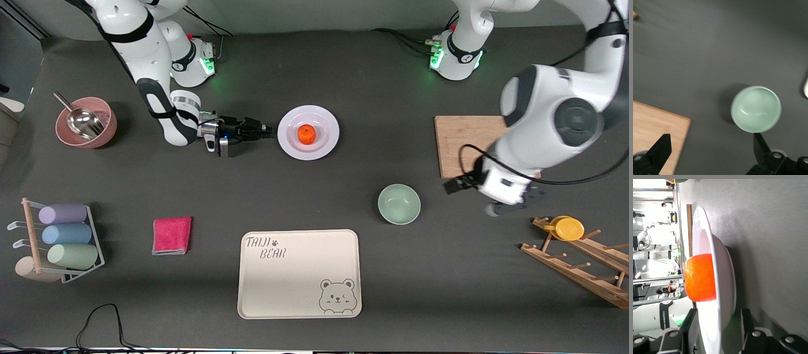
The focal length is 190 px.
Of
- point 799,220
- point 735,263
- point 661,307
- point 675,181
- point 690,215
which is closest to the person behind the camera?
point 799,220

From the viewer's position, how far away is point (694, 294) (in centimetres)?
23.4

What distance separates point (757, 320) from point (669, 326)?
0.706 metres

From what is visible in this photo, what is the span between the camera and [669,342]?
0.115 metres

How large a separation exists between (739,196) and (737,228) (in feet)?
0.113

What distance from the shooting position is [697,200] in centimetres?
50.2

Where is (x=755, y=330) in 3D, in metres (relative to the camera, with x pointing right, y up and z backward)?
(0.023, -0.042, -0.124)

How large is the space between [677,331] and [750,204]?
125 millimetres

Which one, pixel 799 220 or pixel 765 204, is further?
pixel 765 204

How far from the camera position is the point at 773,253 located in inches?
5.51

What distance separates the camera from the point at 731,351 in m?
0.283

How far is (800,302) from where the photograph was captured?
11.5cm

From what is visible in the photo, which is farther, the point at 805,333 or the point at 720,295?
the point at 720,295

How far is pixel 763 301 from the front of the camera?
6.48 inches

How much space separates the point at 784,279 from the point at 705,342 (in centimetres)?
20.9

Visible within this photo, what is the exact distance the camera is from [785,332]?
0.441 ft

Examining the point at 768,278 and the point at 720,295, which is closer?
the point at 768,278

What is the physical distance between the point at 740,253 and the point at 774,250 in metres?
0.073

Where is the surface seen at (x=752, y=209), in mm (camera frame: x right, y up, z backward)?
(29, 53, -169)

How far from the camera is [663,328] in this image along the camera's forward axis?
81.2 centimetres

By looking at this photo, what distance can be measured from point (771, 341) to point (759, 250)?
0.075 m

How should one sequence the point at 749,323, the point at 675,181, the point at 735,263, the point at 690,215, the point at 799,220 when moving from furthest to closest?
the point at 690,215 > the point at 675,181 > the point at 735,263 > the point at 749,323 > the point at 799,220

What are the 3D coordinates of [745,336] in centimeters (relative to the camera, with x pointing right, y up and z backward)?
(1.6, -4.5, -12.4)
